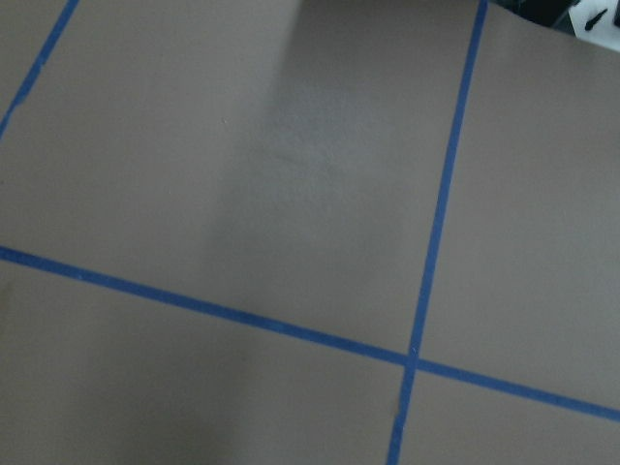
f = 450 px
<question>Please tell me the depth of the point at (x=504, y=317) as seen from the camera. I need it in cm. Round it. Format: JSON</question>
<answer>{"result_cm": 41}</answer>
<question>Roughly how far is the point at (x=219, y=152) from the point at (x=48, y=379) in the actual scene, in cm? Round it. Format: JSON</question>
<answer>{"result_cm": 23}</answer>
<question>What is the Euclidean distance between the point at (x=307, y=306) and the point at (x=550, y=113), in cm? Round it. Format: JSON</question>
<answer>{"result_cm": 33}</answer>
